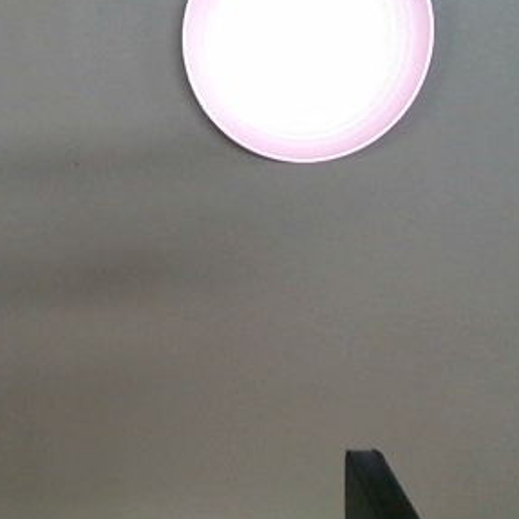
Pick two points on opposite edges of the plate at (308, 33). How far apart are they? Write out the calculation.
Actual size ≈ 19.8 cm
Edges: (183, 35), (433, 35)
Apparent size = 433 - 183 = 250 px
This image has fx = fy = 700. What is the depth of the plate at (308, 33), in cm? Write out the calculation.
Depth = focal length · actual size / apparent size = 700 · 19.8 / 250 = 55.4 cm
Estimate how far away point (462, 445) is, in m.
0.650
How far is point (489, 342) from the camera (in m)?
0.624
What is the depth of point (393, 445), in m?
0.655
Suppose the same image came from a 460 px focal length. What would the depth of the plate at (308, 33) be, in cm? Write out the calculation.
Depth = focal length · actual size / apparent size = 460 · 19.8 / 250 = 36.4 cm
